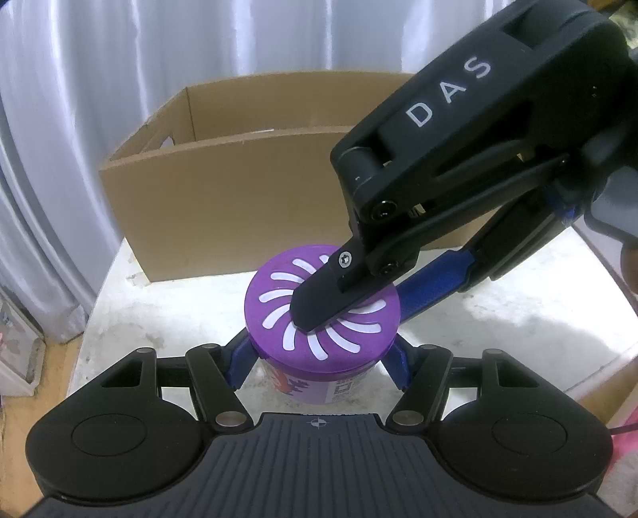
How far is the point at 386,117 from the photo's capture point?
63 millimetres

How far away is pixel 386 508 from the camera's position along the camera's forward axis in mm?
36

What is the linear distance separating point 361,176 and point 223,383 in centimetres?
6.7

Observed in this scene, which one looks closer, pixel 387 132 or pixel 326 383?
pixel 387 132

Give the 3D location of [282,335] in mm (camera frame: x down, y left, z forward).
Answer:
(27, 14, 110)

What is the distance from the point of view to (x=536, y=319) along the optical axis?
22.8 centimetres

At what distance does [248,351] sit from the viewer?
117mm

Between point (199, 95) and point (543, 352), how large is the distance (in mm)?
493

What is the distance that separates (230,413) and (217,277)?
0.217 m

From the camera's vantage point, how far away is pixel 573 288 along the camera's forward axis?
0.240m

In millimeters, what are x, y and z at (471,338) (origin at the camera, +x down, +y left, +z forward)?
(64, -134, 232)

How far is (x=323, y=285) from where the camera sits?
100mm

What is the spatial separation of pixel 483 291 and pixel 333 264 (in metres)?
0.238

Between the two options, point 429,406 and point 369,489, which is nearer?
point 369,489

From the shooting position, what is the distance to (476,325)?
241 millimetres

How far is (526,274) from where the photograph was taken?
27.1cm

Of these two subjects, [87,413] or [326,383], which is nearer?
[87,413]
